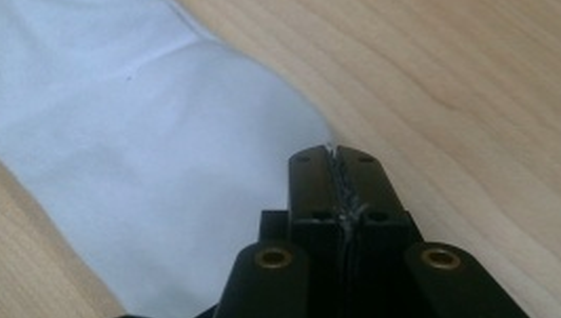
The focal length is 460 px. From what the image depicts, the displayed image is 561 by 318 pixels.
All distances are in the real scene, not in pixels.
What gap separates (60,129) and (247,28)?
80mm

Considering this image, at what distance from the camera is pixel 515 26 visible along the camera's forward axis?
0.605 ft

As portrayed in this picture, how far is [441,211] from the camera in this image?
162 millimetres

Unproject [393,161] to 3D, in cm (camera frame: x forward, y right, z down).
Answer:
(16.7, 4.1, 0.1)

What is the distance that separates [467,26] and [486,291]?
5.80 inches

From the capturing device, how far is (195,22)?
0.182 metres

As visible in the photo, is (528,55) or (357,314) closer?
(357,314)

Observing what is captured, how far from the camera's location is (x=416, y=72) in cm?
17.7

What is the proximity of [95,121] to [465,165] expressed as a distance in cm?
13.6

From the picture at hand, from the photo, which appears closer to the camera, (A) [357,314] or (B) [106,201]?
(A) [357,314]

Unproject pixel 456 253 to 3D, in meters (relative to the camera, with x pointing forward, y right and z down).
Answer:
(0.073, 0.028, 0.015)

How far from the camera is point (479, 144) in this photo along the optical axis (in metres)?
0.169

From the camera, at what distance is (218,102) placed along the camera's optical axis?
0.549 feet

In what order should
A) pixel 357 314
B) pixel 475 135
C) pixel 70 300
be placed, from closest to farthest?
pixel 357 314, pixel 70 300, pixel 475 135

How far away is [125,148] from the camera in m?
0.165

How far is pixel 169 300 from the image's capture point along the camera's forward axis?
0.492 ft

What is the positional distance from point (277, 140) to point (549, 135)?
102 millimetres

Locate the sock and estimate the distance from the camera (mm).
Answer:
[112, 112], 169 mm
